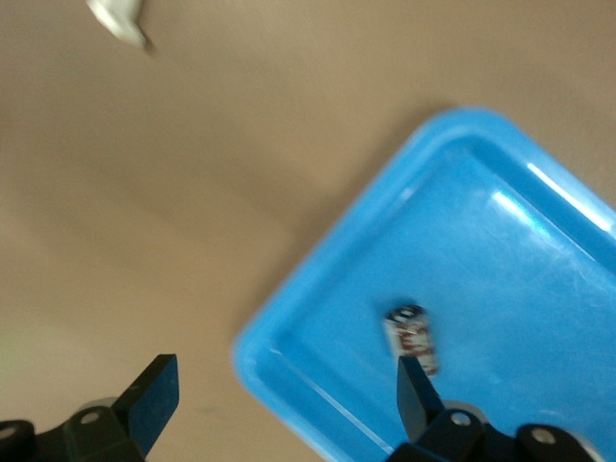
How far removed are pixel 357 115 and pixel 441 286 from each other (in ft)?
0.444

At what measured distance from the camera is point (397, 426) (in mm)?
305

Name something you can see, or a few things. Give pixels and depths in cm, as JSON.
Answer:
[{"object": "capacitor", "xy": [411, 337], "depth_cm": 25.3}, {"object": "tray", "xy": [538, 289], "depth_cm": 25.4}]

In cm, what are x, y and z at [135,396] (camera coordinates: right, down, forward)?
(-5.6, 5.1, 11.7)

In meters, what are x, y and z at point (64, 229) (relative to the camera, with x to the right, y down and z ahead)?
(-0.223, -0.005, 0.335)

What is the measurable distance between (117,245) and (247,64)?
0.192m

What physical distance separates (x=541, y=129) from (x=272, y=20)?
0.191 m

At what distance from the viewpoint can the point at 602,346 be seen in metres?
0.254

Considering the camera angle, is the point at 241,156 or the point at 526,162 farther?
the point at 241,156

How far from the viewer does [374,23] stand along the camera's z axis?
24.1cm

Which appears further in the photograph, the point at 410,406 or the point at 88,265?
the point at 88,265

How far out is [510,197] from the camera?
24.5 cm

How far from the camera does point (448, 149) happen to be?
0.770ft

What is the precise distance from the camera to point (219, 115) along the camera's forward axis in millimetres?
279

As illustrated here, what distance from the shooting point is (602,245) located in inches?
8.85

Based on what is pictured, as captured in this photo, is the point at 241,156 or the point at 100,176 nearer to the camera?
the point at 241,156

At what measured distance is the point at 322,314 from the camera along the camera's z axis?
296 mm

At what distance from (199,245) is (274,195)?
0.260 ft
